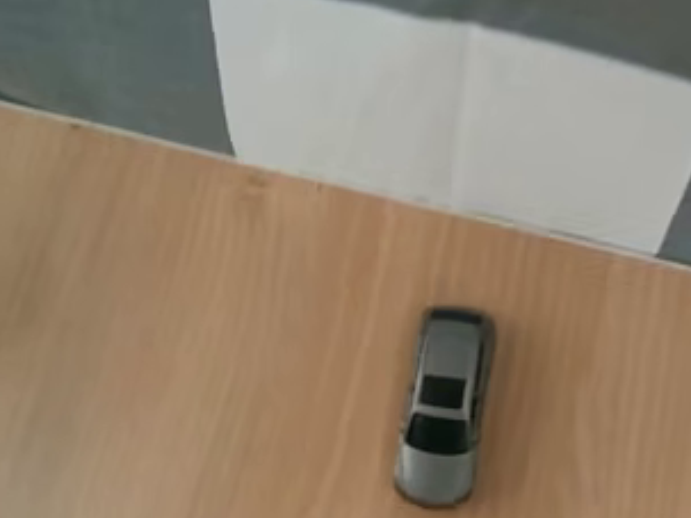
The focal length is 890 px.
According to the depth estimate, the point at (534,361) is 30.0cm from the camera.
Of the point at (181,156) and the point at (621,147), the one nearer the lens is the point at (621,147).
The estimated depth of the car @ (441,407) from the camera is 27.6cm.
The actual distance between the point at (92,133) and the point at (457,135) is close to 13.9cm.
